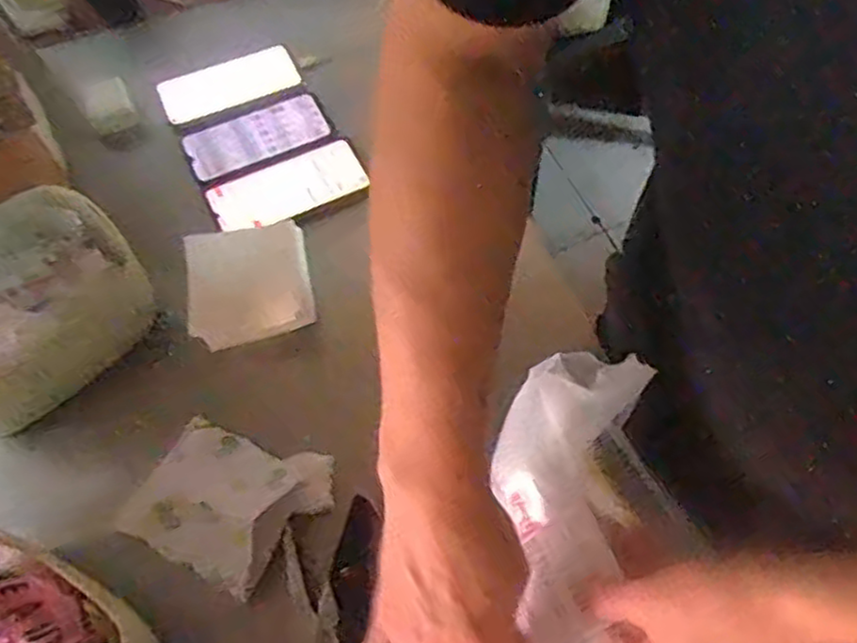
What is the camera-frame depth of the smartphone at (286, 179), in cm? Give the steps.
Edges: (215, 218), (360, 163)
Real size across the view: about 16.5 cm
Apparent size = sqrt((360 - 215)^2 + (218 - 163)^2) = 155 px
Focal length: about 730 px
Depth = focal length * real size / apparent size = 730 * 16.5 / 155 = 77.7 cm
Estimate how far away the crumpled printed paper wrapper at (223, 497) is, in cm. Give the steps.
Edges: (187, 423), (331, 508)
Real size across the view: about 13.9 cm
Apparent size = sqrt((331 - 187)^2 + (508 - 423)^2) = 167 px
Depth = focal length * real size / apparent size = 730 * 13.9 / 167 = 60.8 cm
